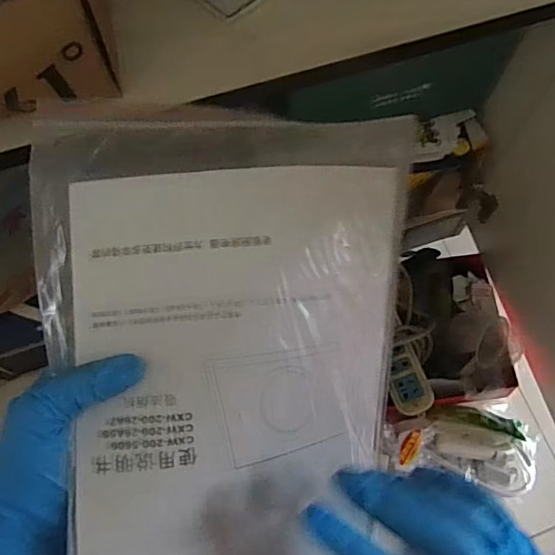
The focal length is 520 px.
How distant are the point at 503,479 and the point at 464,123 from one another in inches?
19.97

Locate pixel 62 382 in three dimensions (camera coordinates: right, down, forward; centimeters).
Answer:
(-10.1, 5.0, 24.5)

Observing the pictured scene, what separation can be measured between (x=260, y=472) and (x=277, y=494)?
2.0cm

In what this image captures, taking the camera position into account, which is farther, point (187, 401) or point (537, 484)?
point (537, 484)

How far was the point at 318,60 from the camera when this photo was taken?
1.540 feet

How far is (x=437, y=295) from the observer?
0.78 m

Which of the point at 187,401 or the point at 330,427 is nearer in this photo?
the point at 187,401

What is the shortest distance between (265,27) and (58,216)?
0.29m

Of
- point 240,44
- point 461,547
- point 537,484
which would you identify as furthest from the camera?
point 537,484

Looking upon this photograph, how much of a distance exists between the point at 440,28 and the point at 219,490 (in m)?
0.45

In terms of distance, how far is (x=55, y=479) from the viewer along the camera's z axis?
250 millimetres

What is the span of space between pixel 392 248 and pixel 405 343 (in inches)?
17.17

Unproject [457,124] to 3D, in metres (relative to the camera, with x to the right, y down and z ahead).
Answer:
(0.246, -0.206, 0.707)

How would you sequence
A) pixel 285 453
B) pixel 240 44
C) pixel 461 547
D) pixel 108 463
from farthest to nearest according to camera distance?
1. pixel 240 44
2. pixel 285 453
3. pixel 108 463
4. pixel 461 547

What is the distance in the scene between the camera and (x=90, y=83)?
1.357ft

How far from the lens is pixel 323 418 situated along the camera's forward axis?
0.29 metres

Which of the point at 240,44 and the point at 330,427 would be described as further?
the point at 240,44

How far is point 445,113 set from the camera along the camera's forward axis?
707 mm

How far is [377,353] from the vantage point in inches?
12.40

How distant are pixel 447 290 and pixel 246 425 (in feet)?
1.97

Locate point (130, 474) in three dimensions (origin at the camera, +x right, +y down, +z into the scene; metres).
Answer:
(-0.073, 0.099, 0.256)

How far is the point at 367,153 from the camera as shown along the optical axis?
0.953ft

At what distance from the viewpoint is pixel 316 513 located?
0.23 metres
